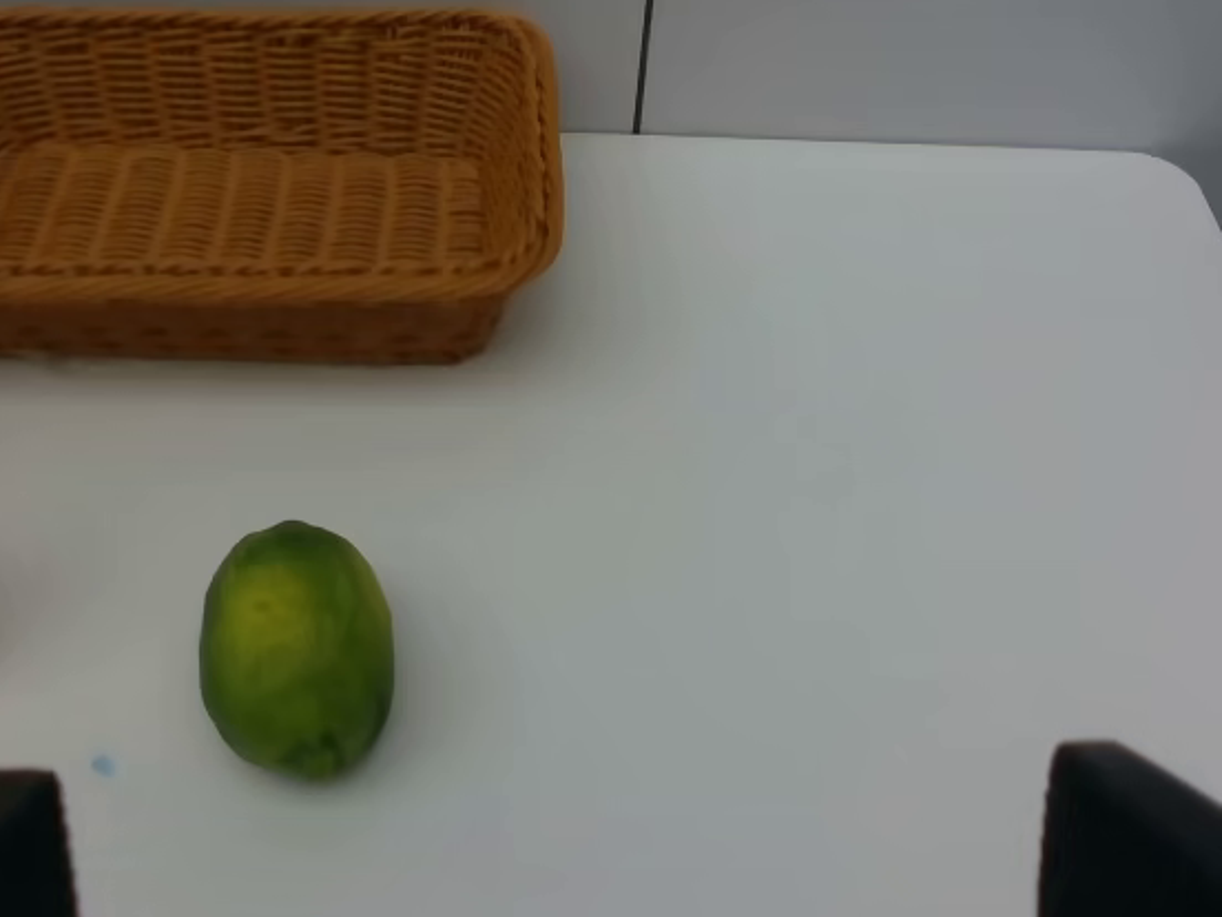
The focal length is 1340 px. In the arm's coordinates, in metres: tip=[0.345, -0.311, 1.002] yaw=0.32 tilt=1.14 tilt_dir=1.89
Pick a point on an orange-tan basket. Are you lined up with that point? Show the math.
Orange-tan basket: pixel (184, 311)
Going straight down, the gripper lands: below the picture
Offset right in the picture ≈ -0.116 m
Offset up in the picture ≈ 0.339 m
Picture right, in the arm's axes = (cos(yaw), sin(yaw)) = (cos(0.32), sin(0.32)) = (0.949, 0.315)
Picture up, in the arm's axes = (-sin(yaw), cos(yaw)) = (-0.315, 0.949)
Move = offset right · picture right + offset up · picture up = -0.116 · (0.949, 0.315) + 0.339 · (-0.315, 0.949) = (-0.217, 0.285) m
Goal = tip + move = (0.345, -0.311) + (-0.217, 0.285) = (0.128, -0.026) m
Distance to move = √((-0.217)² + 0.285²) = 0.358 m
Lined up (within 0.02 m)? 0.358 ≥ 0.02, so no
